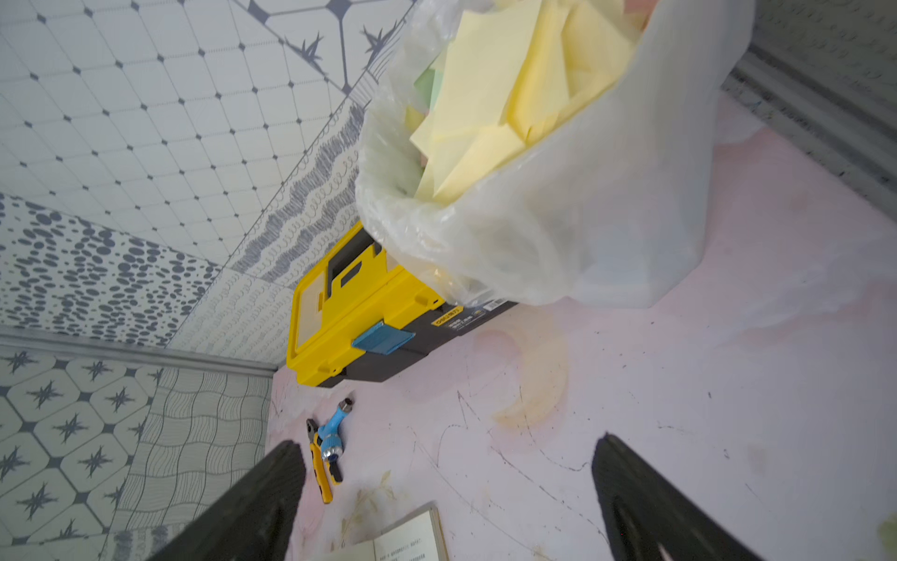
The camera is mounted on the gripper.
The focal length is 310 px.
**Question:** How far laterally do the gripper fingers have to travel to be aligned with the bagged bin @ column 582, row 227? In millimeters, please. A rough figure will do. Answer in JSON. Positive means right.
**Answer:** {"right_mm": 74}

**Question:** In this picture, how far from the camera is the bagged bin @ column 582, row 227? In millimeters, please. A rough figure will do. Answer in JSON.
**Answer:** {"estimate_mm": 171}

